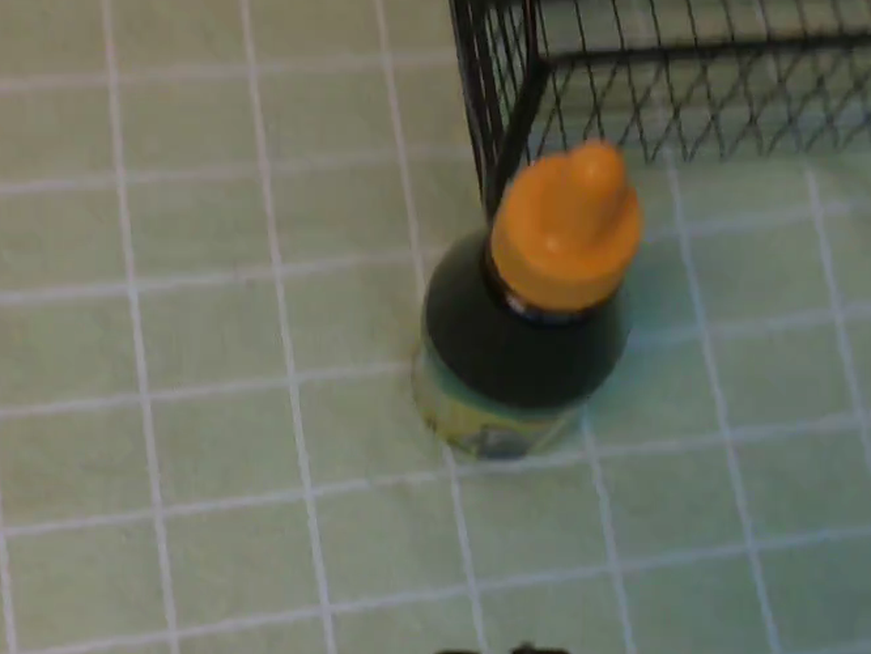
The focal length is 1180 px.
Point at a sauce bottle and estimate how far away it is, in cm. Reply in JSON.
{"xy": [521, 321], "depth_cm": 27.6}
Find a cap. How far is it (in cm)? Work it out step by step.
Position in the image: (568, 220)
Endpoints: (492, 256), (639, 208)
Apparent span = √((639 − 492)² + (256 − 208)²) = 155 px
Actual span ≈ 3.3 cm
Distance = focal length × actual span / apparent span = 1180 × 3.3 / 155 = 25.1 cm
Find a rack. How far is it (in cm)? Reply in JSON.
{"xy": [696, 56], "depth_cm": 31.1}
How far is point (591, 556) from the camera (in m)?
0.387
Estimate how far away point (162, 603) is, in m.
0.371
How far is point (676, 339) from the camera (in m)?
0.406
